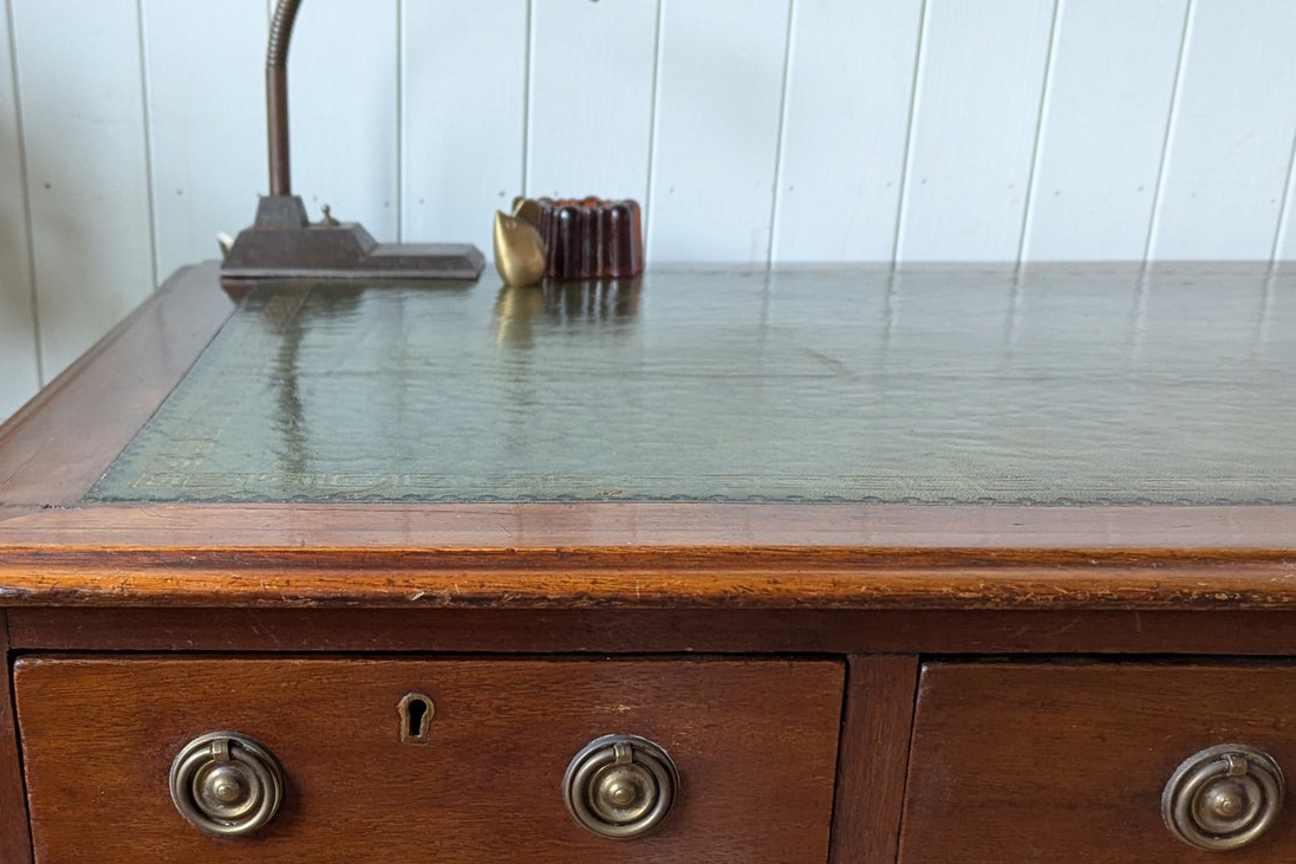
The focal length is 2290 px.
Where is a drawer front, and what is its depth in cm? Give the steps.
Location: (434, 766)
Opposite edges: (30, 766), (829, 773)
Size in pixels = √((829 - 30)² + (773 - 766)²) = 799 px
Real size ≈ 37.4 cm
Distance from the camera = focal length × real size / size in pixels = 2290 × 37.4 / 799 = 107.2 cm
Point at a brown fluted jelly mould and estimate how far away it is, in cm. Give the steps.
Location: (591, 238)
Opposite edges: (538, 233), (642, 242)
Size in pixels = √((642 - 538)² + (242 - 233)²) = 104 px
Real size ≈ 6.7 cm
Distance from the camera = focal length × real size / size in pixels = 2290 × 6.7 / 104 = 147.5 cm
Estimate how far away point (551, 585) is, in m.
1.014
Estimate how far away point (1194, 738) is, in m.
1.056
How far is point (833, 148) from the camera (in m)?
1.572
